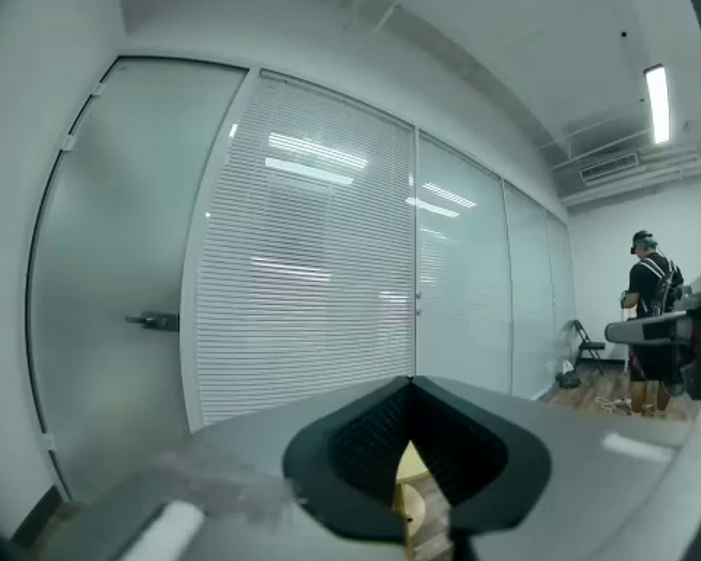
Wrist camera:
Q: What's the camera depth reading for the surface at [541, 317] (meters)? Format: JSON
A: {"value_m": 1.80}
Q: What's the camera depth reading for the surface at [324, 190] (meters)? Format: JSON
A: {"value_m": 1.10}
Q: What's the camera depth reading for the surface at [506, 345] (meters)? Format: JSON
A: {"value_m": 1.54}
